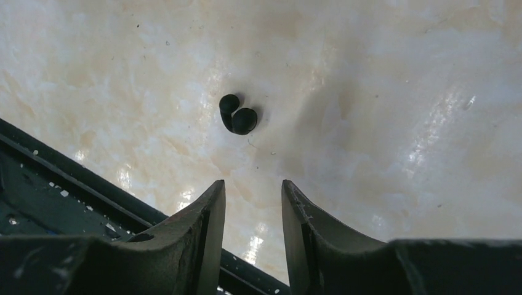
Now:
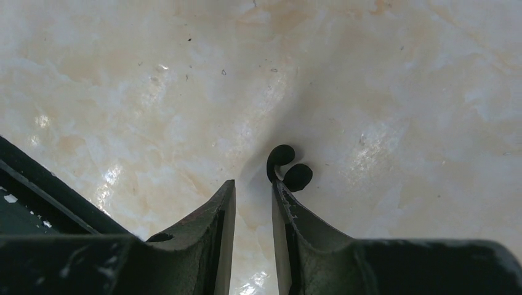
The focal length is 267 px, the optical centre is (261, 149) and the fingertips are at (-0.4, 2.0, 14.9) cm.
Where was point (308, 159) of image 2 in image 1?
[250, 100]
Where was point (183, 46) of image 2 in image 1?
[135, 32]
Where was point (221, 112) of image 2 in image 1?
[175, 77]
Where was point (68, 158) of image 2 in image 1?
[89, 150]
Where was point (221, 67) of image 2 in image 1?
[165, 39]
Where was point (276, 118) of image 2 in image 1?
[215, 67]
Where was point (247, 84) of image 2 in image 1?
[186, 47]
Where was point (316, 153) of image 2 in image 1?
[254, 91]
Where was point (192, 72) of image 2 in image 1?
[147, 52]
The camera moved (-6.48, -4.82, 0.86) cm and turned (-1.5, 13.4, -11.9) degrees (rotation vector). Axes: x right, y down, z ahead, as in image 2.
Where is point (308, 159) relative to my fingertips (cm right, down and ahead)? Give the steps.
In image 1: (250, 100)
Lens distortion: small
With the camera's turn undone = (250, 100) rotated by (1.5, -13.4, 11.9) degrees = (198, 83)
Shift in x = 198 - 308 = -110 px
Pixels from centre = 198 - 261 = -63 px
Depth = (focal length × move right - pixels from centre × move ahead) / shift = (267 × (-6.48) - (-63) × 0.86) / (-110) = (-1730.16 - (-54.18)) / (-110) = -1675.98 / (-110) = 15.2 cm
Right of the camera = (x - centre x) × depth / focal length = (308 - 261) × 15.2 / 267 = 2.7 cm
Down from the camera = (y - centre y) × depth / focal length = (159 - 149) × 15.2 / 267 = 0.6 cm
Offset = (right, down, depth) - fingertips = (2.7, 0.6, 15.2) - (-0.4, 2.0, 14.9) = (3.1, -1.4, 0.3) cm
If I closed now, would that point be between the fingertips? maybe
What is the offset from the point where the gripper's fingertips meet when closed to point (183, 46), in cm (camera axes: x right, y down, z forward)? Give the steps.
In image 1: (135, 32)
Lens distortion: small
With the camera's turn undone = (135, 32) rotated by (1.5, -13.4, 11.9) degrees = (80, -29)
Shift in x = 80 - 183 = -103 px
Pixels from centre = 80 - 261 = -181 px
Depth = (focal length × move right - pixels from centre × move ahead) / shift = (267 × (-6.48) - (-181) × 0.86) / (-103) = (-1730.16 - (-155.66)) / (-103) = -1574.5 / (-103) = 15.3 cm
Right of the camera = (x - centre x) × depth / focal length = (183 - 261) × 15.3 / 267 = -4.5 cm
Down from the camera = (y - centre y) × depth / focal length = (46 - 149) × 15.3 / 267 = -5.9 cm
Offset = (right, down, depth) - fingertips = (-4.5, -5.9, 15.3) - (-0.4, 2.0, 14.9) = (-4.1, -7.9, 0.4) cm
If I closed now, would that point be between the fingertips? no
